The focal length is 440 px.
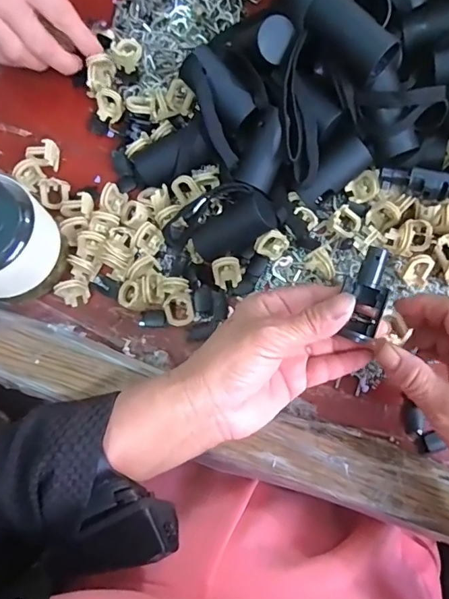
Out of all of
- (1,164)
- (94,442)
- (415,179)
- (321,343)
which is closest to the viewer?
(94,442)

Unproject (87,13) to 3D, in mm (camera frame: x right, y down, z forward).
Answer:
(-127, -267, 430)

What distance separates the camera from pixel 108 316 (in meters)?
0.358

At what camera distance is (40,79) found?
417 millimetres

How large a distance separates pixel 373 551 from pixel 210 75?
1.202 feet

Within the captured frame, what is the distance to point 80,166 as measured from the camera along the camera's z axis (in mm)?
399

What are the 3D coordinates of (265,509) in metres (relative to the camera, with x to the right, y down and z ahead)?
(0.031, 0.155, 0.324)

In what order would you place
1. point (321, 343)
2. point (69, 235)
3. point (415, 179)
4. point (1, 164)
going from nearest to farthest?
point (321, 343) → point (415, 179) → point (69, 235) → point (1, 164)

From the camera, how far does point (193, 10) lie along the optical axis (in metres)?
0.407

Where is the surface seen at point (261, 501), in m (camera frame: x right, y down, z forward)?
(0.028, 0.152, 0.331)

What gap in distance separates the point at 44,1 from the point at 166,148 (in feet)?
0.500

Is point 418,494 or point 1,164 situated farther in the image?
point 1,164

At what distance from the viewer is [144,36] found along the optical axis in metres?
0.400

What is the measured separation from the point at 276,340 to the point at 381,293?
0.214ft

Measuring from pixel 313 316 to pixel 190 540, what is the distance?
16.9cm

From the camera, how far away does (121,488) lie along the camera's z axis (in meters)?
0.248

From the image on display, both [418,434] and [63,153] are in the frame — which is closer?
[418,434]

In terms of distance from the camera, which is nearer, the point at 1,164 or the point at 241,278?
the point at 241,278

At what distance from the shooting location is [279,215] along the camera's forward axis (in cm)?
34.2

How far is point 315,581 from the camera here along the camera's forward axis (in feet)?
0.895

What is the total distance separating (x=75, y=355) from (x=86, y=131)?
0.203 metres

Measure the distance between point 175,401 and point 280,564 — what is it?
135 mm

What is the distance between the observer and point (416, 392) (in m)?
0.243
